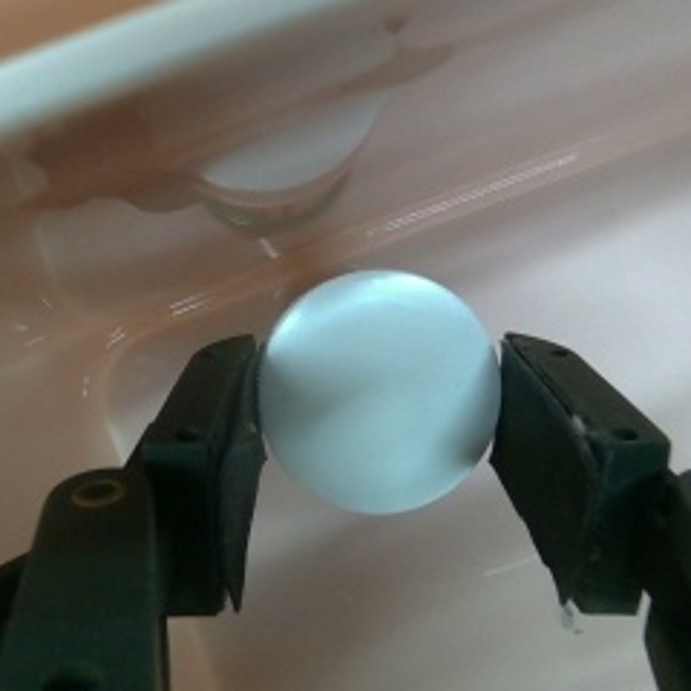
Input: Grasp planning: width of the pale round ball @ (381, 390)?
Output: 3.7 cm
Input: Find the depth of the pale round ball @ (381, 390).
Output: 9.6 cm
